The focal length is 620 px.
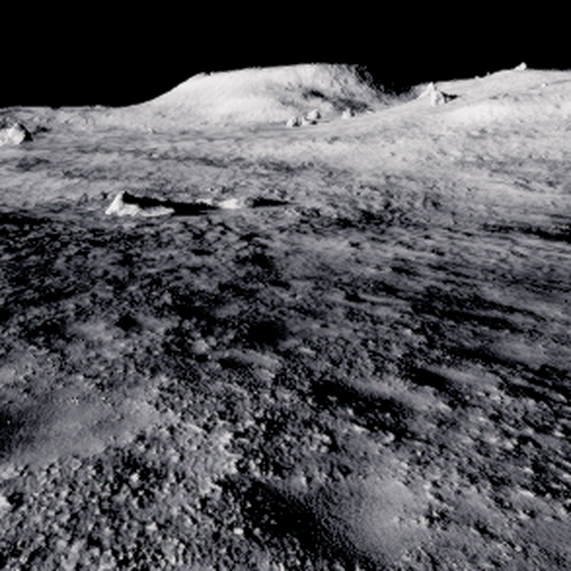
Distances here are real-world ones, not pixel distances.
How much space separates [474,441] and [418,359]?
2185mm

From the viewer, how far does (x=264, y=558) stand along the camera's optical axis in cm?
366

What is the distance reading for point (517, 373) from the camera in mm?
6896

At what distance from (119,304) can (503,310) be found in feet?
19.3

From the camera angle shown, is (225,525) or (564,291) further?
(564,291)

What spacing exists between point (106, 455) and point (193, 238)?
16.2 metres

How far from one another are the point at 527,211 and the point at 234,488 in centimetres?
3130

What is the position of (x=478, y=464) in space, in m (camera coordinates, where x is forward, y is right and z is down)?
(4.77, 1.28, 1.17)

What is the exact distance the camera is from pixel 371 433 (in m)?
5.25

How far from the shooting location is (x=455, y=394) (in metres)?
6.20

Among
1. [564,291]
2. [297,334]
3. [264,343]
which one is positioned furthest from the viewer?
[564,291]

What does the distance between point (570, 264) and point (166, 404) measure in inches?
550

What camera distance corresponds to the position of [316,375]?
670cm

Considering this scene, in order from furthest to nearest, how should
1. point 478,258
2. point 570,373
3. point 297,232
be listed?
point 297,232 > point 478,258 > point 570,373

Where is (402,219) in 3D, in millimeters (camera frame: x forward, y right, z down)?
(30405, 5404, -3338)

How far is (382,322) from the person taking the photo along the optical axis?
9148 millimetres

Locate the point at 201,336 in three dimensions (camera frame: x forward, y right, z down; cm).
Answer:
(818, -111, 60)

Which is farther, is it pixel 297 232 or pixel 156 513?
pixel 297 232

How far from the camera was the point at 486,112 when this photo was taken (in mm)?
71328

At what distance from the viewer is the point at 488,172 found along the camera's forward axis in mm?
48274

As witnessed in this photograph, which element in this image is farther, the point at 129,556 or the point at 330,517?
the point at 330,517

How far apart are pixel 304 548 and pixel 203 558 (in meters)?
0.56

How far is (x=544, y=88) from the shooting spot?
78.2m
